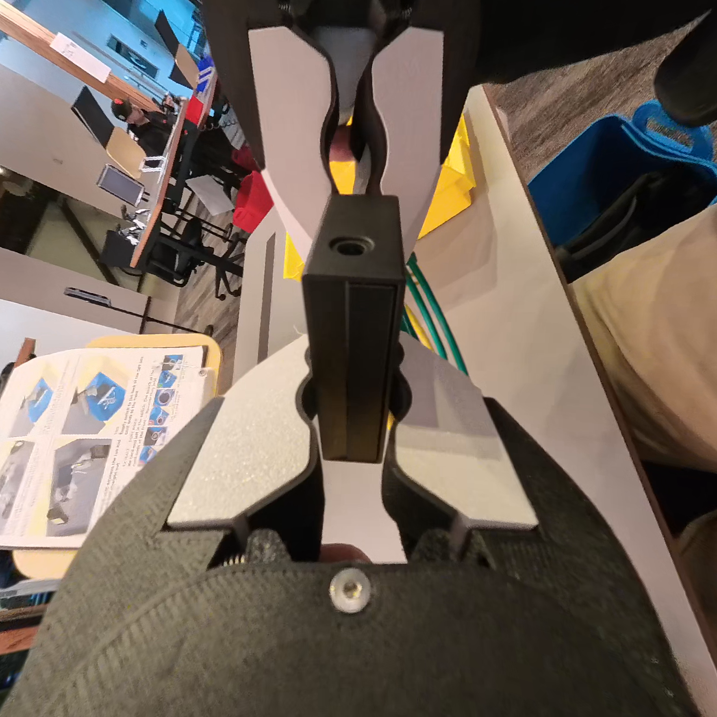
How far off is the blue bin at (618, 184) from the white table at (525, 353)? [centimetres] 74.4 centimetres
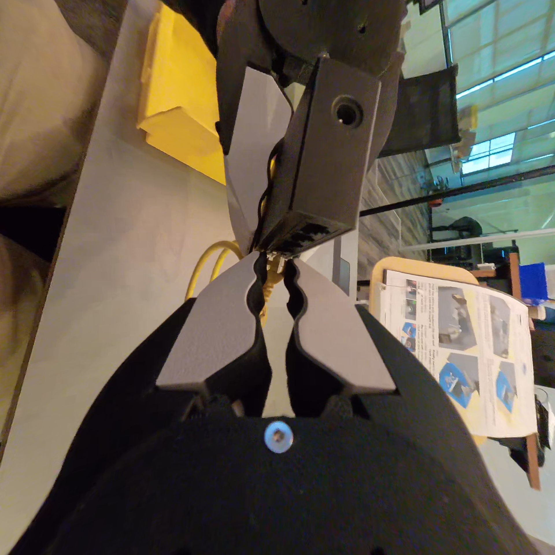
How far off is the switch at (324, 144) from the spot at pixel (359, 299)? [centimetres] 275.8 centimetres
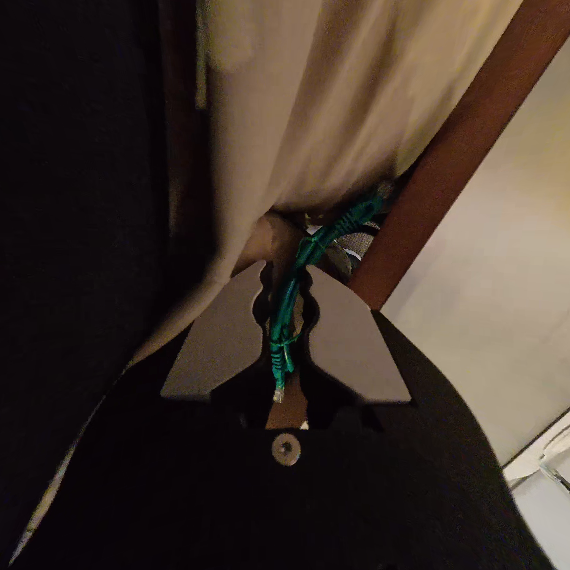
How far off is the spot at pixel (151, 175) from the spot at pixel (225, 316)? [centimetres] 5.0 centimetres
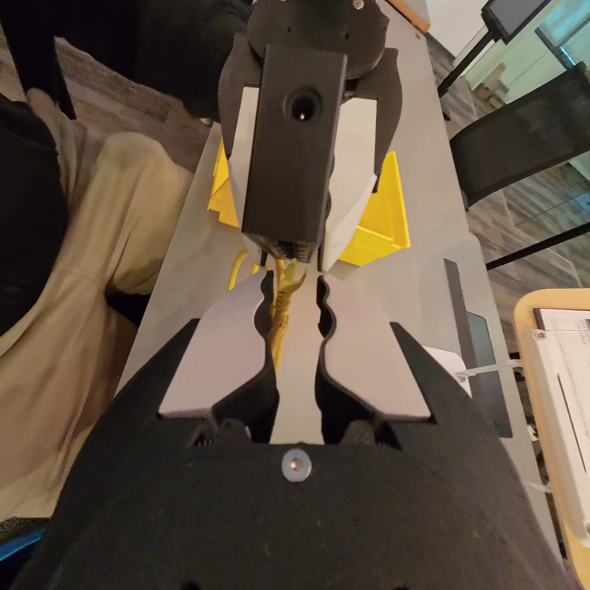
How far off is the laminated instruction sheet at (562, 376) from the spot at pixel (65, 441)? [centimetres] 55.1 centimetres
